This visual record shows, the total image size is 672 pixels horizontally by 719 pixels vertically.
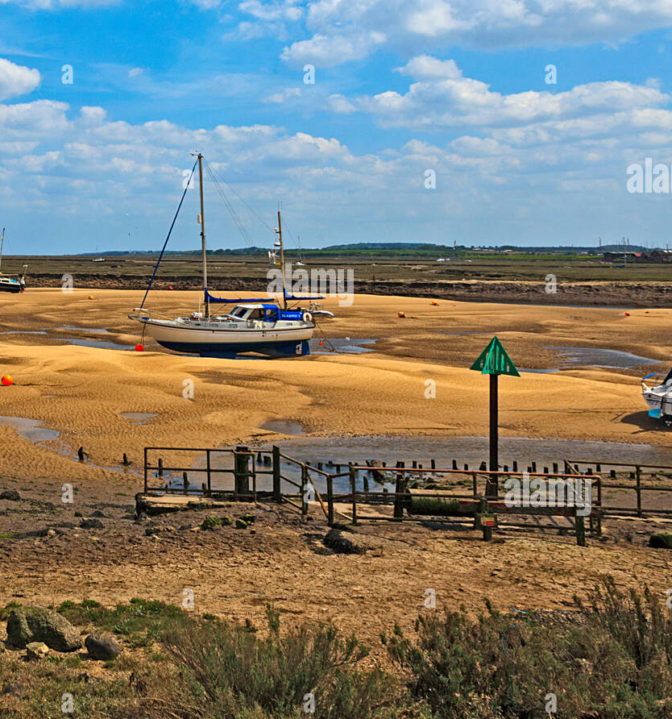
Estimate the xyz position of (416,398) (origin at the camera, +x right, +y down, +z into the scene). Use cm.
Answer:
(319, 155, 3487)

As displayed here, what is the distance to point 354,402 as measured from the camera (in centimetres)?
3430

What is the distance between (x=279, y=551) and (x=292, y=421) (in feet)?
50.9

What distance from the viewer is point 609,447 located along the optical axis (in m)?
27.8

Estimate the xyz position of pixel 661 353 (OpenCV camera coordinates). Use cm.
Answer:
(1848, -36, 5004)

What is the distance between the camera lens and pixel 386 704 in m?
8.44

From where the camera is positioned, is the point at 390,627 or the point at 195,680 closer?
the point at 195,680

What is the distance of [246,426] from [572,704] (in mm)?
22383

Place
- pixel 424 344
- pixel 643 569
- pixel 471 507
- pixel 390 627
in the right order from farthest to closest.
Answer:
pixel 424 344
pixel 471 507
pixel 643 569
pixel 390 627

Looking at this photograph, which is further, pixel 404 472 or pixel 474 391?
pixel 474 391

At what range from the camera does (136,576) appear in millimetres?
14033

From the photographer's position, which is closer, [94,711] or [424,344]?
[94,711]

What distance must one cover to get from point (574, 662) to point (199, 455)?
701 inches

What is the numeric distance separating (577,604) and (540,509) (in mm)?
7883

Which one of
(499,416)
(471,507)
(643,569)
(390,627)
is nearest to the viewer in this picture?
(390,627)

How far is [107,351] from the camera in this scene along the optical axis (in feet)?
146

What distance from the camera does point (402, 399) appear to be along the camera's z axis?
34693 millimetres

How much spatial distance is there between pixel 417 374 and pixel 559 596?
88.2ft

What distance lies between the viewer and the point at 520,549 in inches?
643

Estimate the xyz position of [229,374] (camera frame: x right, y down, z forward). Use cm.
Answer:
(-499, 70, 4050)

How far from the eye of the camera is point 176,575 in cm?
1422

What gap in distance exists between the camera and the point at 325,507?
18.4m

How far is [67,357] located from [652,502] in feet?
96.2
